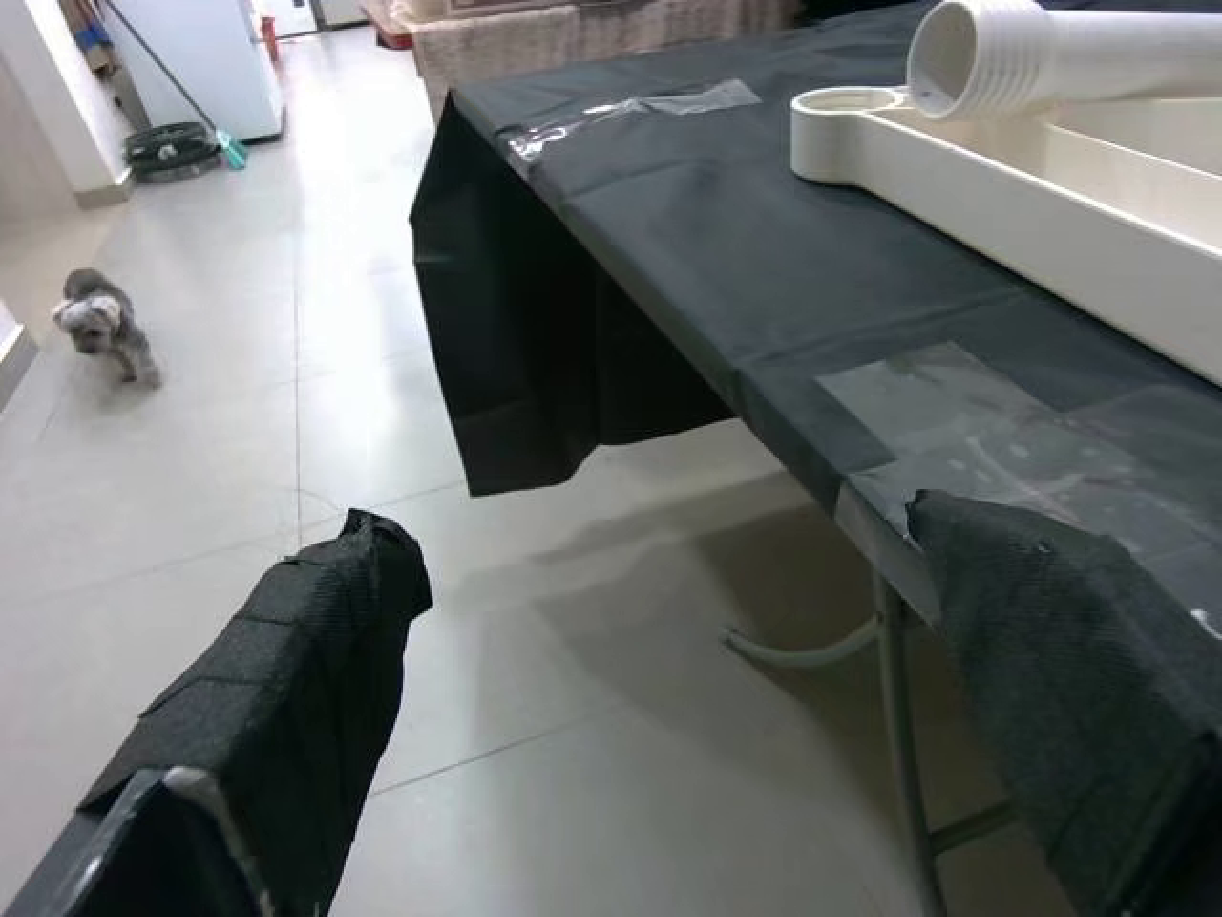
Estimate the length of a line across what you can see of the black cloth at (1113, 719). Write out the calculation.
Real span ≈ 3.5 cm
Endpoints: (1035, 513), (1173, 877)
Span in pixels = √((1173 - 1035)² + (877 - 513)²) = 389 px
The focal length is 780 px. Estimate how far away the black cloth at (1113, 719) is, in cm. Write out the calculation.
Depth = focal length × real span / span in pixels = 780 × 3.5 / 389 = 7.0 cm
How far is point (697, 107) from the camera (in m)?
0.542
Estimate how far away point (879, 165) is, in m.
0.388
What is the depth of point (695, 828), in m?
0.837
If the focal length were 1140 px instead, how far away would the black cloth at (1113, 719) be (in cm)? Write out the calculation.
Depth = focal length × real span / span in pixels = 1140 × 3.5 / 389 = 10.3 cm
